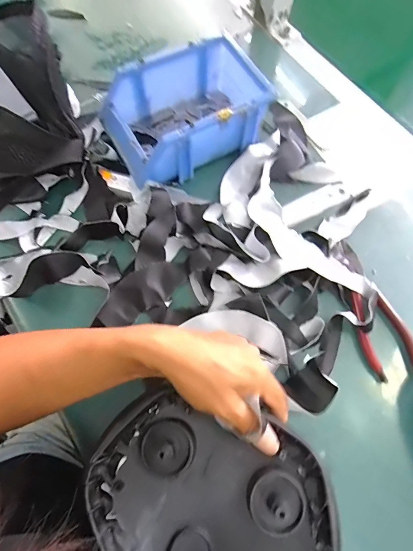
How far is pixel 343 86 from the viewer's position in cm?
47.9

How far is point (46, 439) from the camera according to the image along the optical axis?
441 mm

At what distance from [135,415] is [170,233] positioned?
0.619ft

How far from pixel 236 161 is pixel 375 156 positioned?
191 millimetres

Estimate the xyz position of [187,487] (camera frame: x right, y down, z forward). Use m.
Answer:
(-0.015, 0.165, 0.258)

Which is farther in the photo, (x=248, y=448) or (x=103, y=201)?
(x=103, y=201)

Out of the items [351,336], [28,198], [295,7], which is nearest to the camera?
[351,336]

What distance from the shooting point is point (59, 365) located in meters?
0.25

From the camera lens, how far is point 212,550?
0.784ft

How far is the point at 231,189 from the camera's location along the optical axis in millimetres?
404

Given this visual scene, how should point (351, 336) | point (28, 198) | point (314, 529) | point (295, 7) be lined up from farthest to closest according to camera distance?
point (295, 7), point (28, 198), point (351, 336), point (314, 529)

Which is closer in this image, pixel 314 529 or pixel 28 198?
pixel 314 529

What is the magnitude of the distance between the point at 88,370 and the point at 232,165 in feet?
0.95

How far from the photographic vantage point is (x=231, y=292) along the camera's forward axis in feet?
1.16

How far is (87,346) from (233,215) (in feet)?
0.73

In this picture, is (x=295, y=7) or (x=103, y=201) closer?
(x=103, y=201)

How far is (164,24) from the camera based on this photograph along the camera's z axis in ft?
2.50

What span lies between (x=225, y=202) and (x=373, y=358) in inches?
9.14

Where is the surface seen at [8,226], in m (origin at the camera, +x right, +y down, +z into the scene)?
(-0.215, -0.053, 0.358)

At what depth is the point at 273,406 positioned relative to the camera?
276 millimetres

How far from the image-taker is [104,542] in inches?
9.13

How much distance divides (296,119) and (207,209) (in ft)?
0.64

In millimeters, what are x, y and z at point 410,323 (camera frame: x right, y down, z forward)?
(217, 50, 351)
